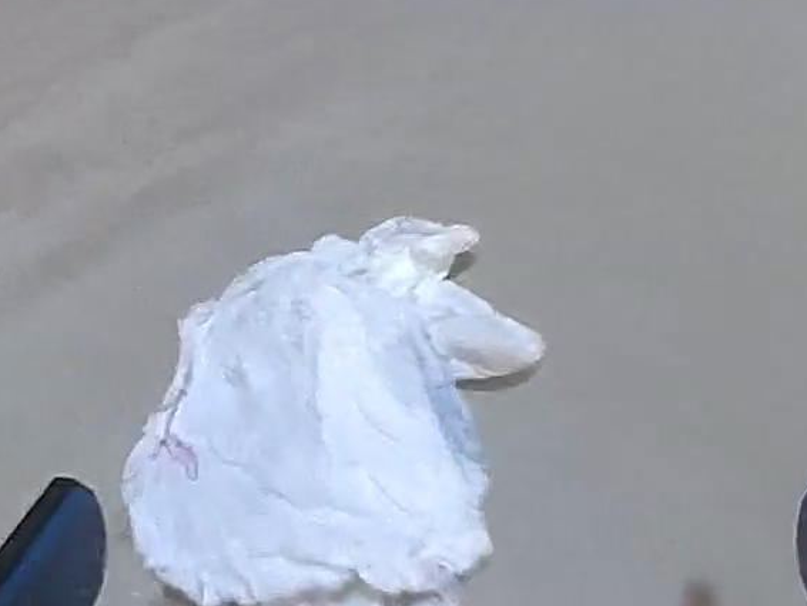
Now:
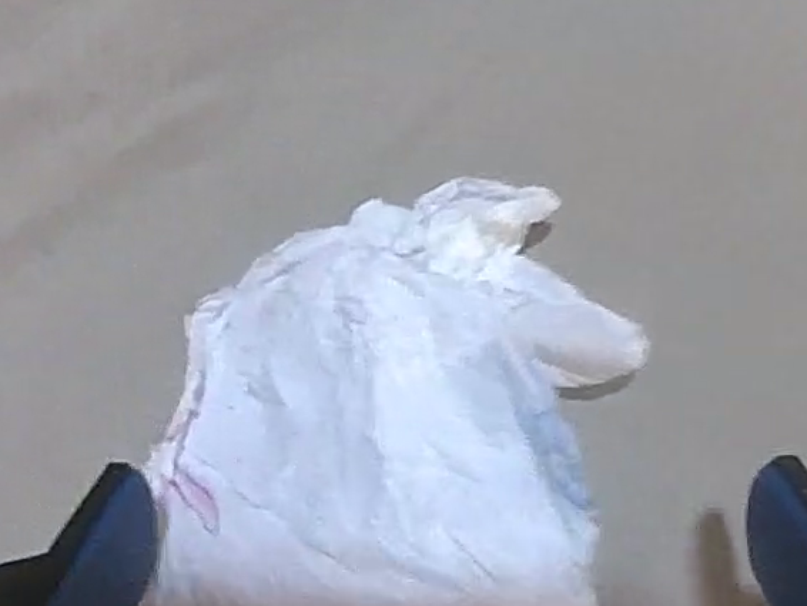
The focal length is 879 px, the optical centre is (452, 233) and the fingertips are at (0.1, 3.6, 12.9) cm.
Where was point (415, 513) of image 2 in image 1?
[345, 461]
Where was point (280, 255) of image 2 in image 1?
[253, 274]
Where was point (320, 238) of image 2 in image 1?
[283, 261]
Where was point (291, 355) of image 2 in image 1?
[258, 349]
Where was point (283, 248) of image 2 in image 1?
[255, 269]
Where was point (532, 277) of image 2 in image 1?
[456, 296]
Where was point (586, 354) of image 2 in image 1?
[491, 352]
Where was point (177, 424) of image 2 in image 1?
[169, 399]
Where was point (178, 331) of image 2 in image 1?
[174, 333]
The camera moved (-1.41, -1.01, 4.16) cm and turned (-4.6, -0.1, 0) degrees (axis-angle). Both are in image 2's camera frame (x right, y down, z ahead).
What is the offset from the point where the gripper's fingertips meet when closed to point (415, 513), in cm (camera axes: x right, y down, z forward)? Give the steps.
In image 1: (345, 461)
Lens distortion: small
With the camera's turn undone = (345, 461) rotated by (4.6, 0.1, 0) degrees = (348, 387)
Disparity in y = 387 - 513 = -126 px
Pixels from centre = 387 - 233 = 154 px
Depth = (focal length * move down - pixels from centre * move ahead) / disparity = (879 * (-1.01) - 154 * 4.16) / (-126) = (-887.79 - 640.64) / (-126) = -1528.43 / (-126) = 12.1 cm
Right of the camera = (x - centre x) * depth / focal length = (415 - 452) * 12.1 / 879 = -0.5 cm
Down from the camera = (y - centre y) * depth / focal length = (513 - 233) * 12.1 / 879 = 3.9 cm
Offset = (right, down, depth) - fingertips = (-0.5, 3.9, 12.1) - (0.1, 3.6, 12.9) = (-0.6, 0.3, -0.8) cm
Between the fingers? yes
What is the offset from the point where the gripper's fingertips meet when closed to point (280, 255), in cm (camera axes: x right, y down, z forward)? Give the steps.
In image 1: (253, 274)
Lens distortion: small
With the camera's turn undone = (253, 274) rotated by (4.6, 0.1, 0) degrees = (255, 203)
Disparity in y = 203 - 255 = -52 px
Pixels from centre = 203 - 233 = -30 px
Depth = (focal length * move down - pixels from centre * move ahead) / disparity = (879 * (-1.01) - (-30) * 4.16) / (-52) = (-887.79 - (-124.8)) / (-52) = -762.99 / (-52) = 14.7 cm
Right of the camera = (x - centre x) * depth / focal length = (280 - 452) * 14.7 / 879 = -2.9 cm
Down from the camera = (y - centre y) * depth / focal length = (255 - 233) * 14.7 / 879 = 0.4 cm
Offset = (right, down, depth) - fingertips = (-2.9, 0.4, 14.7) - (0.1, 3.6, 12.9) = (-3.0, -3.2, 1.8) cm
Between the fingers? no
